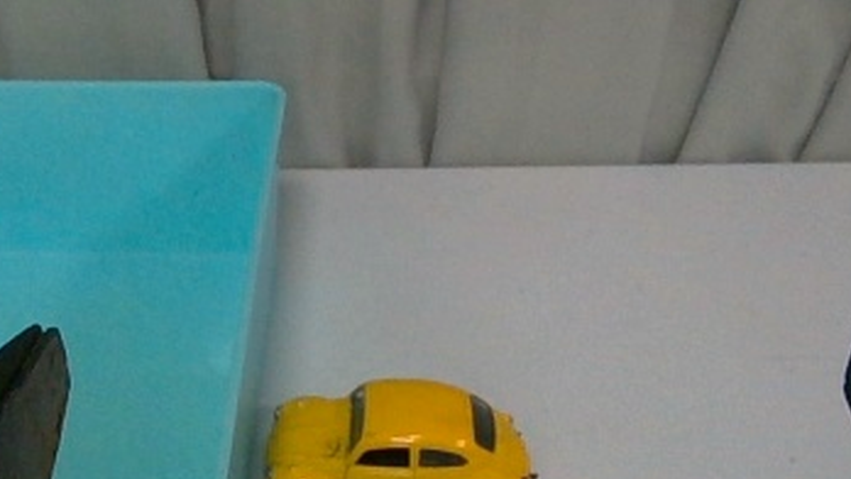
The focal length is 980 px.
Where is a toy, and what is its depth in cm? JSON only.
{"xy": [407, 446], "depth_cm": 37.1}
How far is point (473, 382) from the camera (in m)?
0.45
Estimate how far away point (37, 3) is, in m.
0.52
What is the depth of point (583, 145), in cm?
59.3
